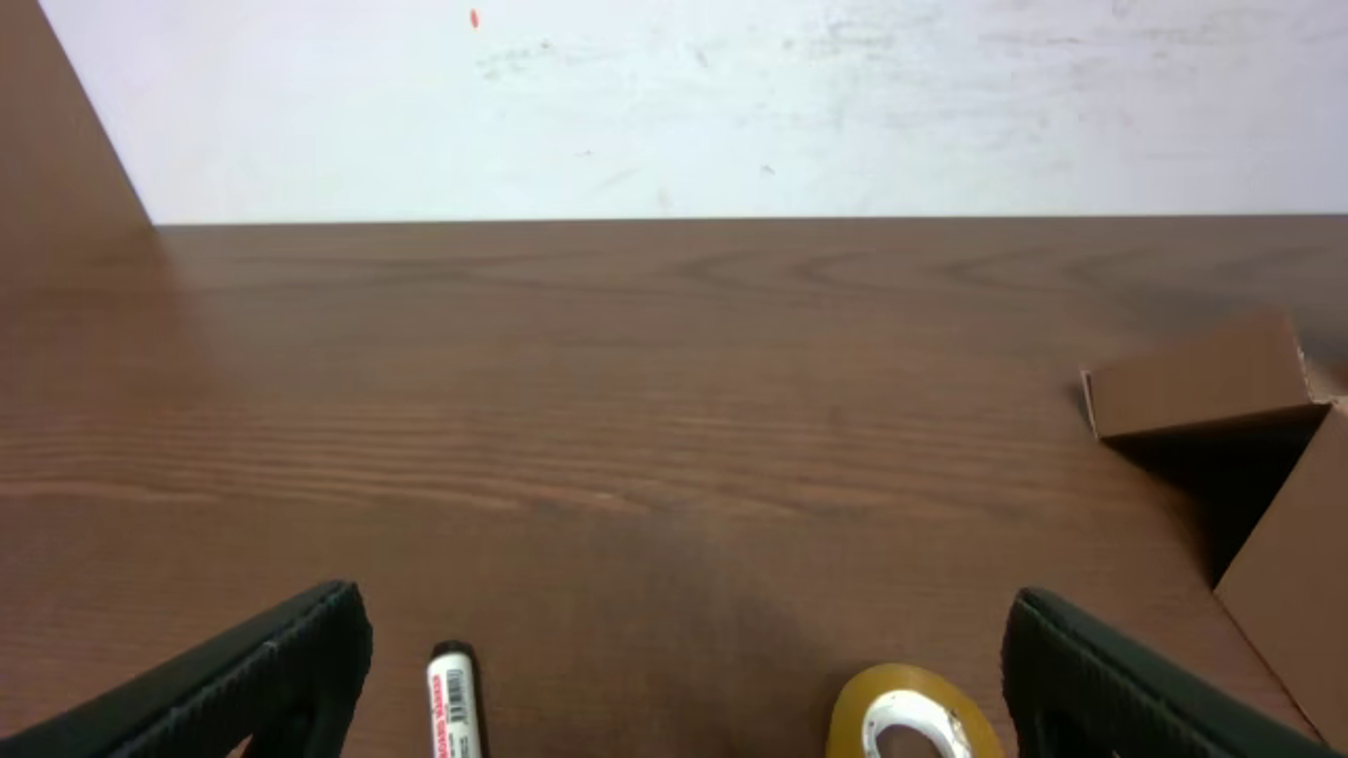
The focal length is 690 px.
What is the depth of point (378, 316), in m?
0.499
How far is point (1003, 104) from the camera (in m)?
0.528
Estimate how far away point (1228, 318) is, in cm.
44.5
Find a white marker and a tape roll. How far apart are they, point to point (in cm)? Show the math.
White marker: at (451, 672), depth ≈ 25.1 cm
Tape roll: at (896, 695), depth ≈ 23.2 cm
Offset in the image plane ≈ 15.8 cm
Depth offset = 25.1 - 23.2 = 1.9 cm
Distance = √(offset in the image plane² + depth offset²) = √(15.8² + 1.9²) = 15.9 cm
